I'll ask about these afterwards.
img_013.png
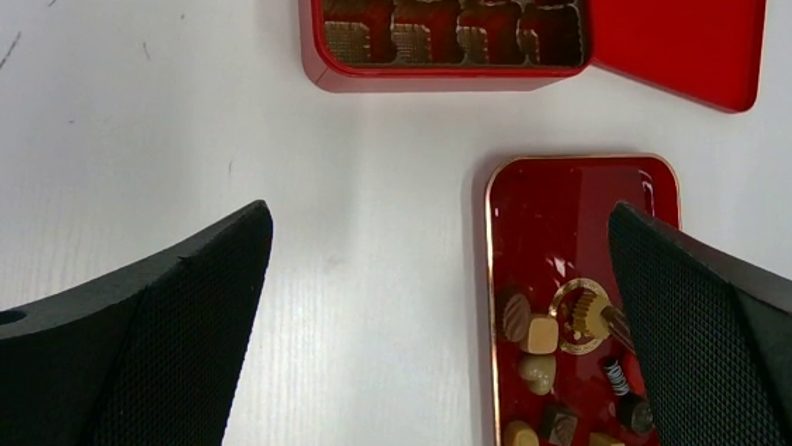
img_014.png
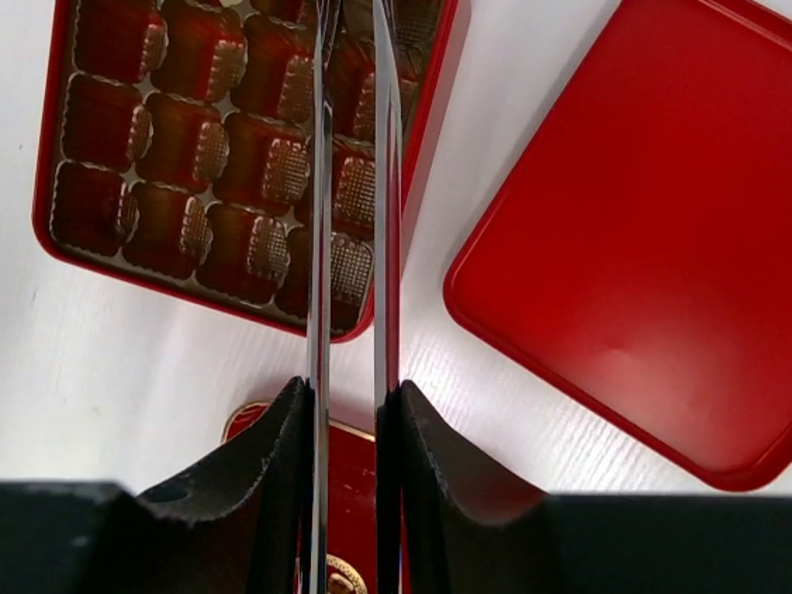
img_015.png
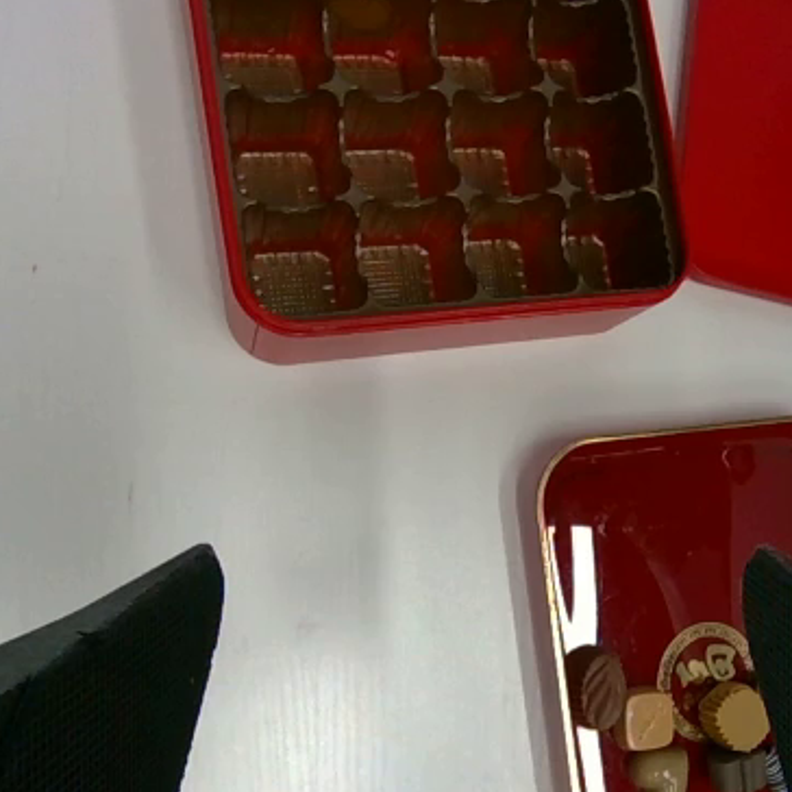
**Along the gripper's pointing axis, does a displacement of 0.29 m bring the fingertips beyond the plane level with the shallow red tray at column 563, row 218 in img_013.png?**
Yep.

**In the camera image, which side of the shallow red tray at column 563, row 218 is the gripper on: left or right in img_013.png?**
Left.

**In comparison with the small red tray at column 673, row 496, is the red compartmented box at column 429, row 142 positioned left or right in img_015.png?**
Left.

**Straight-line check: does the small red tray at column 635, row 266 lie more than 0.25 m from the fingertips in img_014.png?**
Nope.

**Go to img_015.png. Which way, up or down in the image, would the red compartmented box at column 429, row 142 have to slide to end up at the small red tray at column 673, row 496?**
Down.

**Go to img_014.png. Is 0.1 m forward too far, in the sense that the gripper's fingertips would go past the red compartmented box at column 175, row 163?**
Nope.

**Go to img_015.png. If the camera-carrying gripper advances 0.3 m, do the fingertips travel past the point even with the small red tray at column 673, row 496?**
Yep.

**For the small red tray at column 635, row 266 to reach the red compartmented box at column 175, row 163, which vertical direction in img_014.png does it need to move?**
Up.

